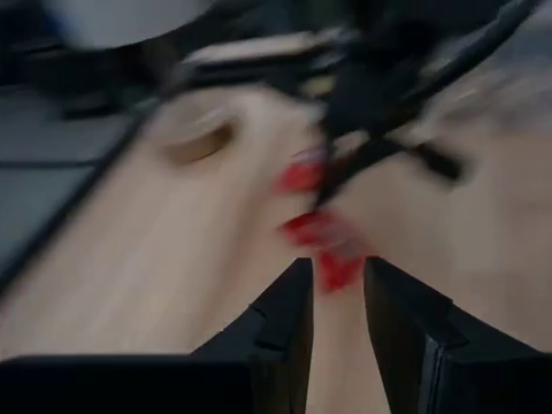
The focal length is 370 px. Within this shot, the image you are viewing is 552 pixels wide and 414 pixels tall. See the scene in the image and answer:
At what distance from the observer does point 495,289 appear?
291mm

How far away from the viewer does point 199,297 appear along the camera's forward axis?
36.8cm

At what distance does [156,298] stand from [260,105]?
0.349 meters

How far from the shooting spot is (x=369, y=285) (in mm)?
96

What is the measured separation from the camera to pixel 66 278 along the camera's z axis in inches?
17.25

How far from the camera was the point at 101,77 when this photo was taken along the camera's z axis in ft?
8.652

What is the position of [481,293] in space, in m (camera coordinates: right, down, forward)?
(0.168, 0.071, 0.292)

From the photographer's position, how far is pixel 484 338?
0.192ft

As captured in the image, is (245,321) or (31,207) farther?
(31,207)

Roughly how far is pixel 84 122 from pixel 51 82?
0.351 meters

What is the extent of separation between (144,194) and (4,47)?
3573 millimetres

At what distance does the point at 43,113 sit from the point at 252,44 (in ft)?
10.020

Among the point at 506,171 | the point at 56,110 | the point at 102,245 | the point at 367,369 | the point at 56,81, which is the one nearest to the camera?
the point at 367,369

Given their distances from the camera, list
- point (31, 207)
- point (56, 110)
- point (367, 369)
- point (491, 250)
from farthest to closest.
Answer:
point (56, 110) > point (31, 207) > point (491, 250) > point (367, 369)

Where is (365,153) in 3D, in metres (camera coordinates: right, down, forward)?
(0.072, -0.043, 0.297)

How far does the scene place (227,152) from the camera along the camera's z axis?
0.532m

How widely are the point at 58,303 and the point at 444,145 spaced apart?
46.7 centimetres

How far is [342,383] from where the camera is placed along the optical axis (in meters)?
0.275

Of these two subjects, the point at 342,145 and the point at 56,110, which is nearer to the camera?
the point at 342,145

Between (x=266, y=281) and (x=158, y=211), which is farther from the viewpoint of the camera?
(x=158, y=211)

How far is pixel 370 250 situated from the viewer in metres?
0.352

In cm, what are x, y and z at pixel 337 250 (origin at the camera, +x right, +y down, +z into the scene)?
(5.9, 4.1, 35.0)
